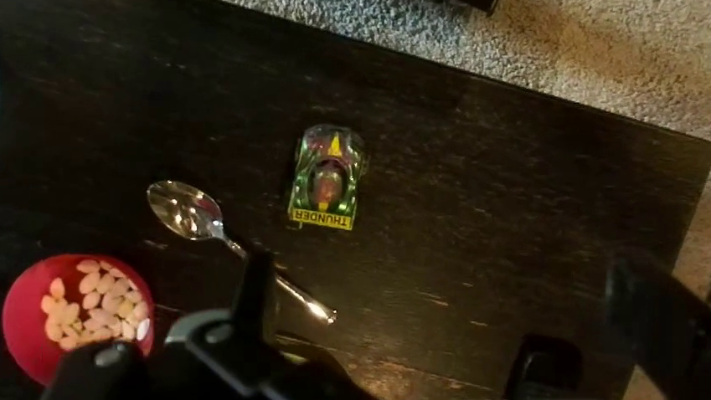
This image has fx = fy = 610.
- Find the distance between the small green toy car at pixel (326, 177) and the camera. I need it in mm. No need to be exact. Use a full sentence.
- The distance between the lens and the small green toy car at pixel (326, 177) is 481 mm.
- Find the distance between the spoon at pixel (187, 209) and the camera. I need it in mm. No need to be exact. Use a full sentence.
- The distance between the lens and the spoon at pixel (187, 209) is 506 mm.
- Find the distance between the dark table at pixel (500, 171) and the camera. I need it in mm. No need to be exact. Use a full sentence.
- The distance between the lens and the dark table at pixel (500, 171) is 532 mm.
